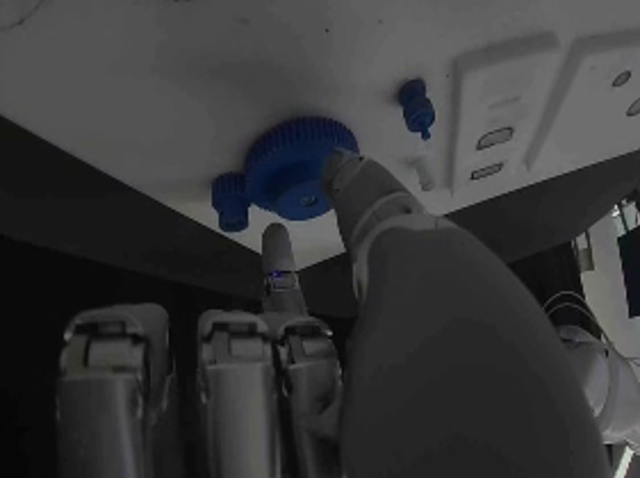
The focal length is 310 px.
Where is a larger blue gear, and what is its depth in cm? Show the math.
Position in the image: (281, 165)
Edge pixels: (274, 211), (318, 119)
Span in the image = sqrt((318 - 274)^2 + (211 - 119)^2) = 102 px
Physical span: about 4.6 cm
Depth = focal length * physical span / span in the image = 310 * 4.6 / 102 = 14.0 cm
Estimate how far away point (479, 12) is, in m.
0.094
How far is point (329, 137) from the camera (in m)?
0.133
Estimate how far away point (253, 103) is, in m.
0.114
